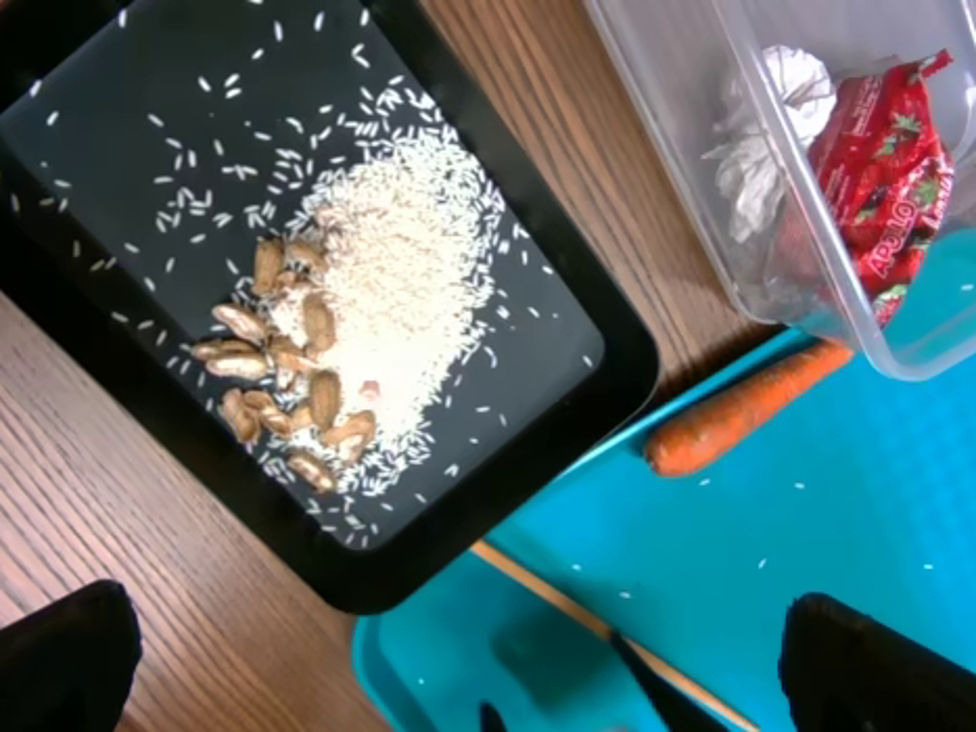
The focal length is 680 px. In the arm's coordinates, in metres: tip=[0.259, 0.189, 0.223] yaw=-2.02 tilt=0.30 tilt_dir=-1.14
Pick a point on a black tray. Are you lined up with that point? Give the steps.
Black tray: pixel (109, 59)
Going straight down, the gripper lands at: (367, 343)
Error right in the image ~ -0.098 m
Error up in the image ~ 0.116 m
Image right, in the arm's axes = (cos(yaw), sin(yaw)) = (cos(-2.02), sin(-2.02)) = (-0.434, -0.901)
Image up, in the arm's axes = (-sin(yaw), cos(yaw)) = (0.901, -0.434)
Move = error right * image right + error up * image up = -0.098 * (-0.434, -0.901) + 0.116 * (0.901, -0.434) = (0.147, 0.038) m
Goal = tip + move = (0.259, 0.189) + (0.147, 0.038) = (0.406, 0.227) m
Distance to move = sqrt(0.147**2 + 0.038**2) = 0.152 m
Lined up (within 0.02 m)? 0.152 >= 0.02, so no
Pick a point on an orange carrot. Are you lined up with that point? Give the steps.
Orange carrot: pixel (703, 431)
Going straight down, the gripper lands at: (367, 343)
Error right in the image ~ 0.158 m
Error up in the image ~ -0.045 m
Image right, in the arm's axes = (cos(yaw), sin(yaw)) = (cos(-2.02), sin(-2.02)) = (-0.434, -0.901)
Image up, in the arm's axes = (-sin(yaw), cos(yaw)) = (0.901, -0.434)
Move = error right * image right + error up * image up = 0.158 * (-0.434, -0.901) + (-0.045) * (0.901, -0.434) = (-0.109, -0.123) m
Goal = tip + move = (0.259, 0.189) + (-0.109, -0.123) = (0.150, 0.066) m
Distance to move = sqrt((-0.109)**2 + (-0.123)**2) = 0.164 m
Lined up (within 0.02 m)? 0.164 >= 0.02, so no
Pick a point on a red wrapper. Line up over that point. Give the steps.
Red wrapper: pixel (880, 157)
Going straight down, the gripper lands at: (367, 343)
Error right in the image ~ 0.211 m
Error up in the image ~ 0.081 m
Image right, in the arm's axes = (cos(yaw), sin(yaw)) = (cos(-2.02), sin(-2.02)) = (-0.434, -0.901)
Image up, in the arm's axes = (-sin(yaw), cos(yaw)) = (0.901, -0.434)
Move = error right * image right + error up * image up = 0.211 * (-0.434, -0.901) + 0.081 * (0.901, -0.434) = (-0.019, -0.225) m
Goal = tip + move = (0.259, 0.189) + (-0.019, -0.225) = (0.240, -0.036) m
Distance to move = sqrt((-0.019)**2 + (-0.225)**2) = 0.226 m
Lined up already (within 0.02 m)? 0.226 >= 0.02, so no
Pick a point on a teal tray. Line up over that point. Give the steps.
Teal tray: pixel (903, 500)
Going straight down, the gripper lands at: (367, 343)
Error right in the image ~ 0.304 m
Error up in the image ~ -0.101 m
Image right, in the arm's axes = (cos(yaw), sin(yaw)) = (cos(-2.02), sin(-2.02)) = (-0.434, -0.901)
Image up, in the arm's axes = (-sin(yaw), cos(yaw)) = (0.901, -0.434)
Move = error right * image right + error up * image up = 0.304 * (-0.434, -0.901) + (-0.101) * (0.901, -0.434) = (-0.223, -0.230) m
Goal = tip + move = (0.259, 0.189) + (-0.223, -0.230) = (0.036, -0.041) m
Distance to move = sqrt((-0.223)**2 + (-0.230)**2) = 0.320 m
Lined up already (within 0.02 m)? 0.320 >= 0.02, so no
